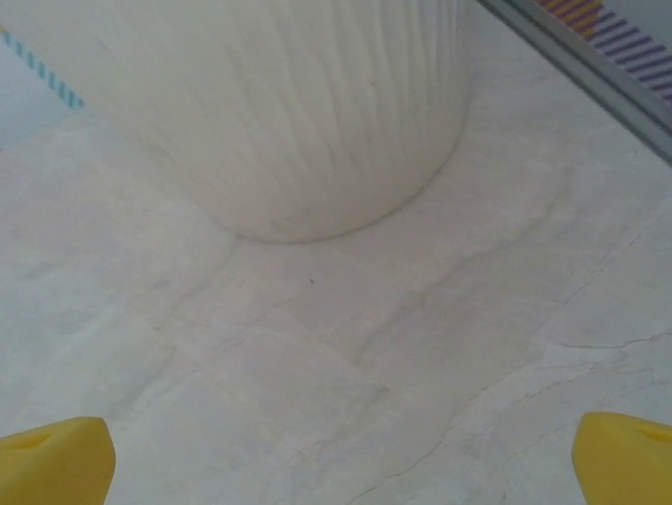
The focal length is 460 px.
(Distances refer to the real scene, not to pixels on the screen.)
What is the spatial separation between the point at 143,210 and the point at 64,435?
30.9 centimetres

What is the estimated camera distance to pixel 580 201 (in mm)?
267

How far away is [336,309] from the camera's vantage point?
0.275 m

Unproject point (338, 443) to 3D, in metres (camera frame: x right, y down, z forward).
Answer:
(0.002, 0.099, 0.237)

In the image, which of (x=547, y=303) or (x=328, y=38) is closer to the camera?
(x=328, y=38)

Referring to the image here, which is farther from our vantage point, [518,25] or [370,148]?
[518,25]

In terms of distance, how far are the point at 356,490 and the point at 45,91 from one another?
470 millimetres

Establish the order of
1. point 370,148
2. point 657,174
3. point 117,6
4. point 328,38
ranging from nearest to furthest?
point 117,6, point 328,38, point 370,148, point 657,174

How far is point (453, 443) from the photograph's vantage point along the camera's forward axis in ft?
0.730

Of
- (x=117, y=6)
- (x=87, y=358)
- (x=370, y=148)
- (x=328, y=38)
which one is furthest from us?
(x=87, y=358)

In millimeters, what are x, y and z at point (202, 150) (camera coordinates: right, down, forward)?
(-65, -49, 224)

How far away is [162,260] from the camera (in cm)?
33.2

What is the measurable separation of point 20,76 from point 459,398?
482 mm

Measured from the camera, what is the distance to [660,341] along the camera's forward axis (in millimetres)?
220

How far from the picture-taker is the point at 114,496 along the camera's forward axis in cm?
25.5

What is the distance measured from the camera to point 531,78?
322 millimetres

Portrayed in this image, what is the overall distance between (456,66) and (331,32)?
0.097 m

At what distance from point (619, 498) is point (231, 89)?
0.586ft

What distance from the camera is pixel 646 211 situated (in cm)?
25.4

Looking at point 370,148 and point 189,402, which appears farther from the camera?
point 189,402

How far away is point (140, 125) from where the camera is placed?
8.61 inches

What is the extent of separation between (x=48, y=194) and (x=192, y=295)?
0.665ft

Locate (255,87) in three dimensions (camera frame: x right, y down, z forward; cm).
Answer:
(-3.3, -6.6, 18.8)
